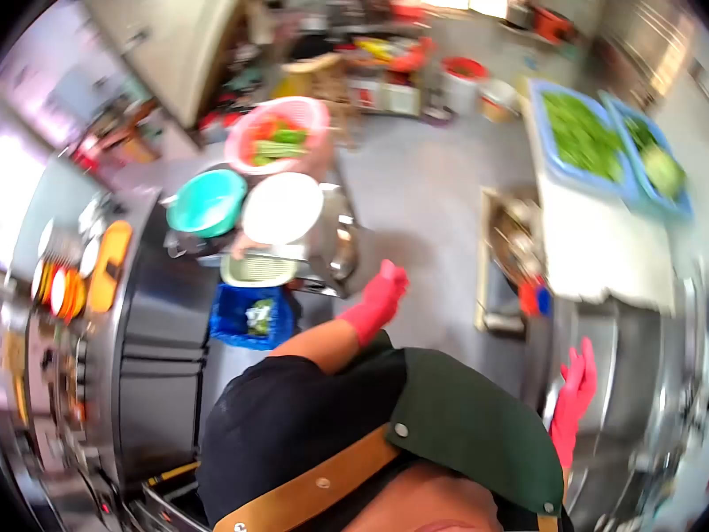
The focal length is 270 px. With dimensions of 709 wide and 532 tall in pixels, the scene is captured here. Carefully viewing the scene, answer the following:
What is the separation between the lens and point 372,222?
163.5 centimetres

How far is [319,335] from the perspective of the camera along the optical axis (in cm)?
41.2

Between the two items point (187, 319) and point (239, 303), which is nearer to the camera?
point (187, 319)

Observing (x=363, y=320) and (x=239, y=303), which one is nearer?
(x=363, y=320)

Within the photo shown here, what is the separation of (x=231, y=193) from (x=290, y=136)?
8.94 inches

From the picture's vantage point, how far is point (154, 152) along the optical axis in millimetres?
2265

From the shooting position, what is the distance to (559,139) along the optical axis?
50.8 cm

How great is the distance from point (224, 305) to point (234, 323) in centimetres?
10.5

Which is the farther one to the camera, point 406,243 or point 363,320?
point 406,243

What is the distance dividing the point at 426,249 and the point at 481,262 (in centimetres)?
32.7

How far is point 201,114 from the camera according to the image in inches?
65.20

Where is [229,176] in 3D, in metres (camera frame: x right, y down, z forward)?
(-0.359, -0.256, 0.692)

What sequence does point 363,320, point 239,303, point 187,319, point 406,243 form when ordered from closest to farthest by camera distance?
point 363,320, point 187,319, point 239,303, point 406,243

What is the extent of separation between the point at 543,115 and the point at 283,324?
1.226 meters

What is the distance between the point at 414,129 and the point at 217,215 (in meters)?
1.490

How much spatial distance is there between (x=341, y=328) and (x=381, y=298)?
11.3 centimetres

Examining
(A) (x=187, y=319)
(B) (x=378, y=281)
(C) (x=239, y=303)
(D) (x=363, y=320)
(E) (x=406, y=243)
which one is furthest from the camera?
(E) (x=406, y=243)

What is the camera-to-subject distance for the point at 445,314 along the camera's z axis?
53.82 inches

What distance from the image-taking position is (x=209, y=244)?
2.469 feet

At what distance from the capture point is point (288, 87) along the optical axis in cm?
152.6

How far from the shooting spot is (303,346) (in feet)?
1.294

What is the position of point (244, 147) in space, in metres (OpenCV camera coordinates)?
(-0.359, -0.384, 0.776)

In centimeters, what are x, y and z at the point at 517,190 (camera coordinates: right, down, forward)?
(100.0, -47.0, 141.2)
